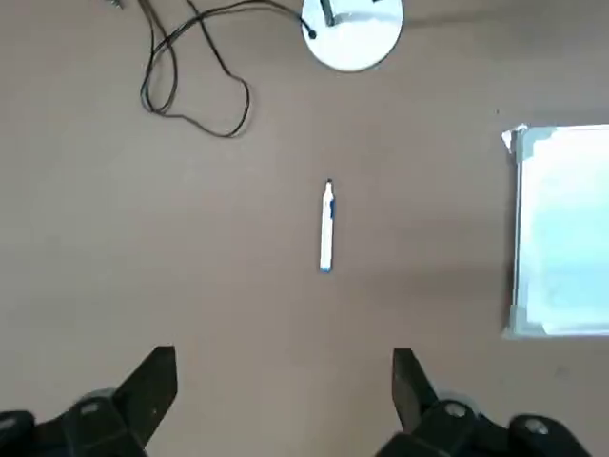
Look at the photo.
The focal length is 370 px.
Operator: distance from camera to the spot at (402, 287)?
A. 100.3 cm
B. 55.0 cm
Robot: B
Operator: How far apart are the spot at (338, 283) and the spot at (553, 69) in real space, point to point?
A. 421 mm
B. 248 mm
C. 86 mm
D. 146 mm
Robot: A
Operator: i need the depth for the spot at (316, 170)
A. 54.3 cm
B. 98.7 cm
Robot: A
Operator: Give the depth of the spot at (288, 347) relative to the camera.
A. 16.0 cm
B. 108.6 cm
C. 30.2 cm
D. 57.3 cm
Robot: D
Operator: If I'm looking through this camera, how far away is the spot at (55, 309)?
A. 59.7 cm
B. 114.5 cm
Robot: A
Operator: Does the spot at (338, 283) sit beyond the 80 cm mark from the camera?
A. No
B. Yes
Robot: A
